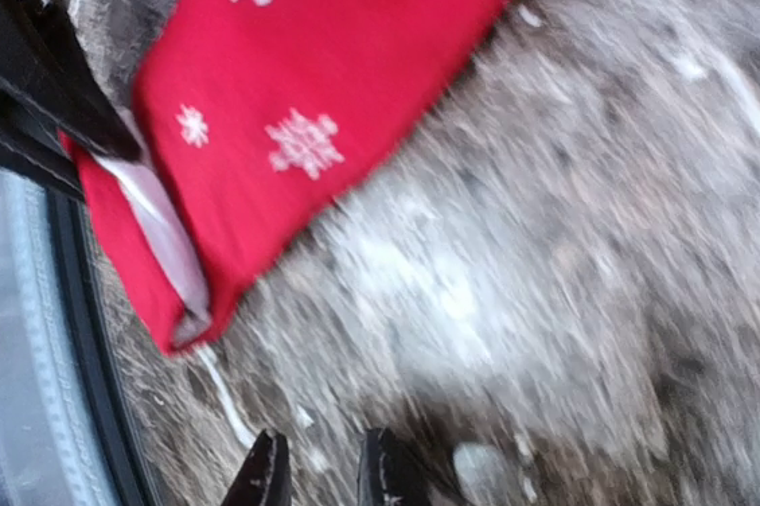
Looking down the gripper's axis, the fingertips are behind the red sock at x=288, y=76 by 4.9 centimeters.
